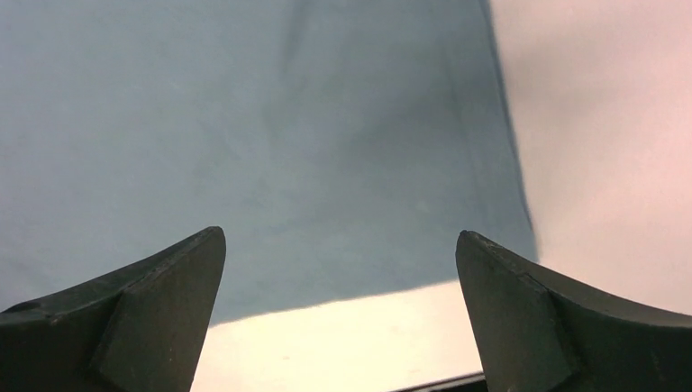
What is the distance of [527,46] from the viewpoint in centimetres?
19.3

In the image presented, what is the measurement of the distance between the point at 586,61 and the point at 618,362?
180 mm

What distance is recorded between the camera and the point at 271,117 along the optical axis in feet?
0.725

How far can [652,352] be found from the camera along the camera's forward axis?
0.179ft

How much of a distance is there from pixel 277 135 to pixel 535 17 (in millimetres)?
147

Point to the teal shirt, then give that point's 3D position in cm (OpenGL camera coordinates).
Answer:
(240, 107), at (-6.0, 5.0, -22.1)

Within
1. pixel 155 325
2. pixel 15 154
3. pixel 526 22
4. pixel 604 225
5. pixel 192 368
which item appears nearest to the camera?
pixel 155 325

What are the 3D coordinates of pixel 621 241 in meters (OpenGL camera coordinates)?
(0.162, -0.026, -0.227)

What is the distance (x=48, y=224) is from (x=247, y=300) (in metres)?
0.145

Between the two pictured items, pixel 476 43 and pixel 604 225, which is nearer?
pixel 476 43

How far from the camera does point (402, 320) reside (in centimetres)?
26.5

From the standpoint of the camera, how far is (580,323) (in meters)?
0.071

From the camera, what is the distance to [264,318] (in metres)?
0.276

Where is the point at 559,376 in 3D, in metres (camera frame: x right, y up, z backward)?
(0.043, -0.036, -0.079)

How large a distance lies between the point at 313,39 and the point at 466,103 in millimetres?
88

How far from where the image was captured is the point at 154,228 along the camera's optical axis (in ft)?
0.843

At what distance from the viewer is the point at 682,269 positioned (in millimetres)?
230

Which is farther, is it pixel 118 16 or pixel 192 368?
pixel 118 16
